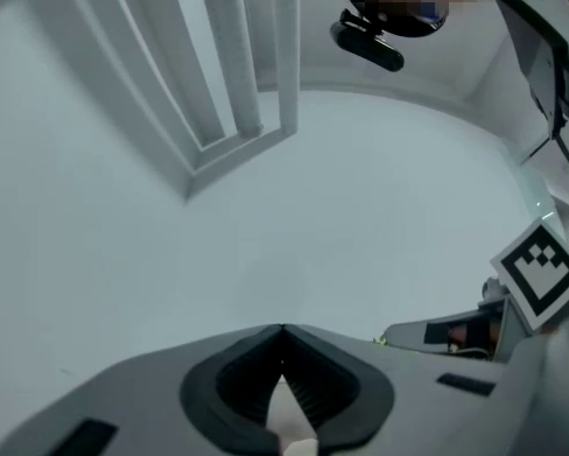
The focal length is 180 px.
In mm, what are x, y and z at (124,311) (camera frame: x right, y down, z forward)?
(-487, 250, 383)

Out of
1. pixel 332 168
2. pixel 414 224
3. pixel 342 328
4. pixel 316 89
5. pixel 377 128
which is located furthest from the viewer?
pixel 316 89

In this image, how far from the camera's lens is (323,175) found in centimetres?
80.6

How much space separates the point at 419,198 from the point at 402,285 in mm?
440

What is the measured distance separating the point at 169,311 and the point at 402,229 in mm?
1022

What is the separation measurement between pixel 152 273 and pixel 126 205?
25.7 centimetres

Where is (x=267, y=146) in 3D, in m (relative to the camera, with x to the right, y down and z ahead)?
(-0.088, -0.441, 0.904)

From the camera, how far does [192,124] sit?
2.728 ft

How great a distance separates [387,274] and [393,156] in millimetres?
650

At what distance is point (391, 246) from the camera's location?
65.3 cm

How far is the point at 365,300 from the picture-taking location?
575 millimetres

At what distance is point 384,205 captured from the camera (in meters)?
0.730

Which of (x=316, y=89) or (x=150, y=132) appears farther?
(x=316, y=89)

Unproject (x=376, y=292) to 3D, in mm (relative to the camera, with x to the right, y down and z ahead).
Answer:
(338, 232, 584)

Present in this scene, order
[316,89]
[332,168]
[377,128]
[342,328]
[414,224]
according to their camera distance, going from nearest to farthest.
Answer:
[342,328]
[414,224]
[332,168]
[377,128]
[316,89]

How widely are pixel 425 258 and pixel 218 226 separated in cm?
88.4

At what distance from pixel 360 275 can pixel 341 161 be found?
558 millimetres

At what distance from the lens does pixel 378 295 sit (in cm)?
57.8

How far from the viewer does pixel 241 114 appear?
81.9 centimetres

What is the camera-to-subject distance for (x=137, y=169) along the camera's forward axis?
48.9cm

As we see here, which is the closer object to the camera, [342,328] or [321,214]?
[342,328]

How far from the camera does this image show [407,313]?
1.777ft

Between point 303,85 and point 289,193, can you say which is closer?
point 289,193
